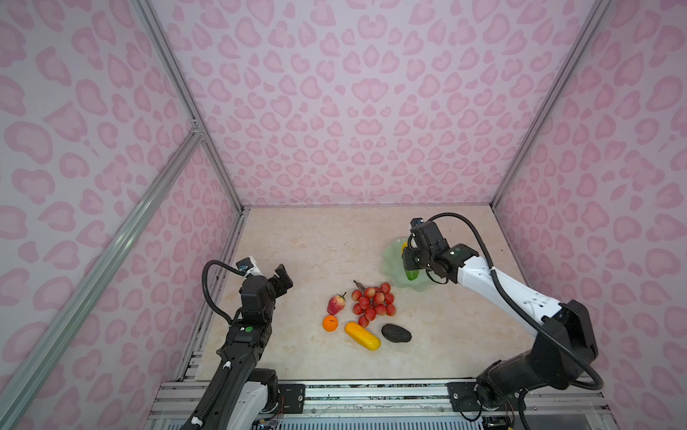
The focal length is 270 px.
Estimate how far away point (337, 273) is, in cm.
101.2
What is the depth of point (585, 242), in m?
0.803
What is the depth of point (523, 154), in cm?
103.3
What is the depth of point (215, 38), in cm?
77.5
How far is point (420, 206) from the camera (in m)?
1.238
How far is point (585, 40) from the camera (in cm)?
74.9
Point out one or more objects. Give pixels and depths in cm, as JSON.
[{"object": "yellow orange mango", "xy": [362, 335], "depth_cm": 82.9}, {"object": "small orange tangerine", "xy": [330, 323], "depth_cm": 85.2}, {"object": "dark avocado", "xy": [392, 332], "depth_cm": 82.4}, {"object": "red fake peach", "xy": [336, 304], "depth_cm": 88.9}, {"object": "aluminium base rail", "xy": [427, 399], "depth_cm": 75.5}, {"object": "left diagonal aluminium strut", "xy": [81, 292], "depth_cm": 53.3}]
